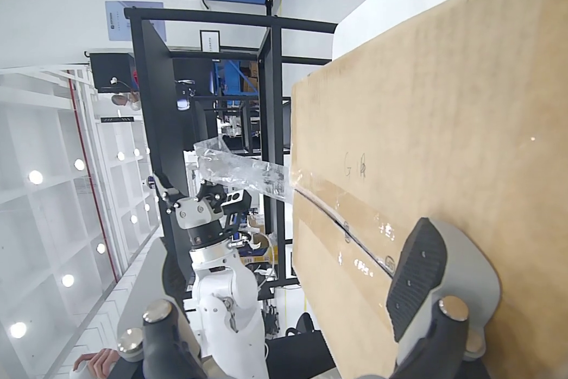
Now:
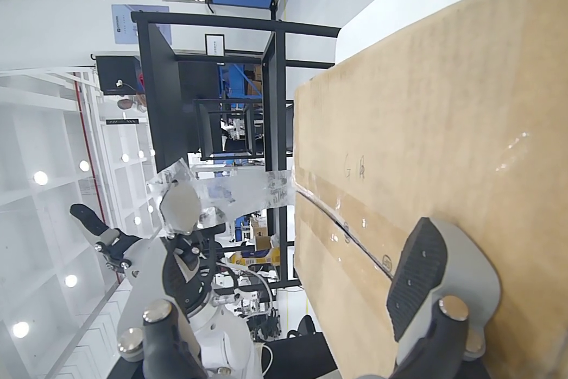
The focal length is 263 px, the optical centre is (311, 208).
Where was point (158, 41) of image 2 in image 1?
[152, 38]
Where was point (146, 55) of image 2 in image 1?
[140, 52]
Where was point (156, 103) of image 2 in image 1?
[150, 101]
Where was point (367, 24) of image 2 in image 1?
[365, 19]
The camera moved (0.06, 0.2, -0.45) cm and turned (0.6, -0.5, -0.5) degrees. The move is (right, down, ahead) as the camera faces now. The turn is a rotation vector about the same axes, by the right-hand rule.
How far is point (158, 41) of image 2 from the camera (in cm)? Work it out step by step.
Same point in image 1: (152, 38)
Lens distortion: too large to triangulate
Depth by eye ≈ 67.3 cm
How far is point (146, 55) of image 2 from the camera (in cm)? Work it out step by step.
Same point in image 1: (140, 52)
Lens distortion: too large to triangulate
Depth by eye ≈ 61.1 cm
